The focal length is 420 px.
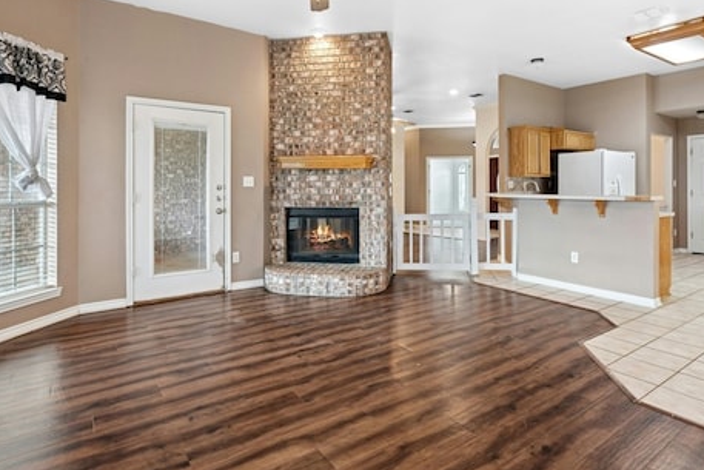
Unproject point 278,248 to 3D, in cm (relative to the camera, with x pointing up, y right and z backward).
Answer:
(-14, -84, -487)

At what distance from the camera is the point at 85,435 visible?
2011 mm

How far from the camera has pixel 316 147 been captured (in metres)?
4.74

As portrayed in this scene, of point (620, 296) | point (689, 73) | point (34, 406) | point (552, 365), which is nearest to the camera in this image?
point (34, 406)

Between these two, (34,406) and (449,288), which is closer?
(34,406)

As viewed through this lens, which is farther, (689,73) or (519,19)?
(689,73)

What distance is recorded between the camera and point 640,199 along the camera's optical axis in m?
3.85

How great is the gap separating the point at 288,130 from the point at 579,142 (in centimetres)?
462

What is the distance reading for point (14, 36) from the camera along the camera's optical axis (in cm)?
307

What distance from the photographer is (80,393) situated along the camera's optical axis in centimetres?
241

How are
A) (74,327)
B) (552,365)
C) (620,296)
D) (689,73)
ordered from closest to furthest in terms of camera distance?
(552,365)
(74,327)
(620,296)
(689,73)

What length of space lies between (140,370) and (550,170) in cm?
596

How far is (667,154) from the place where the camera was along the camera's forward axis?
7.02 metres

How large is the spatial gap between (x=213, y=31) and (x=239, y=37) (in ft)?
0.94

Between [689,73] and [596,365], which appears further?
[689,73]

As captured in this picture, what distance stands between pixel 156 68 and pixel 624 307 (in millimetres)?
5098

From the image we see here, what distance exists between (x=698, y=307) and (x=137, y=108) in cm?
570

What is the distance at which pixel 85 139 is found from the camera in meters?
3.77

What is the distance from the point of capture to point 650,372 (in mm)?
2610

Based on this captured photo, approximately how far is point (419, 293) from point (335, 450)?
2.83 m

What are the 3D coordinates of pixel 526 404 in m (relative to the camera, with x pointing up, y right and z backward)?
(-0.87, 0.91, -2.24)

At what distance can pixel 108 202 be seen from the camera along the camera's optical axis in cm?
394

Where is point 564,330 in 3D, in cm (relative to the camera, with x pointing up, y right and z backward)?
(-75, 172, -340)
